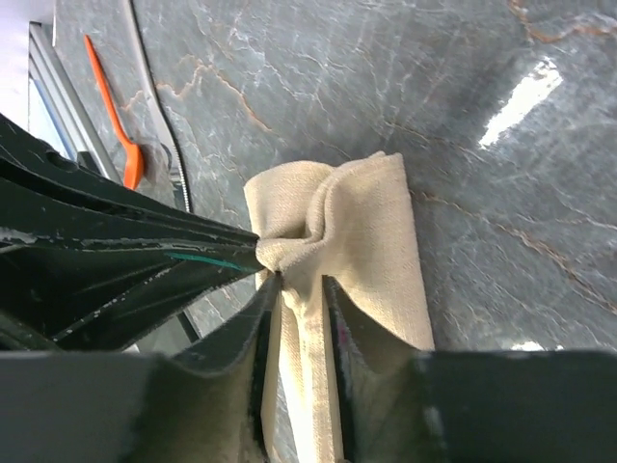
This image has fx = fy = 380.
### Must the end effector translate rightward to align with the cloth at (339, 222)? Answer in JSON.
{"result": true}

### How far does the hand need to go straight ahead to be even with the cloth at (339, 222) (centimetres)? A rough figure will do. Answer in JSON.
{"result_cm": 2}

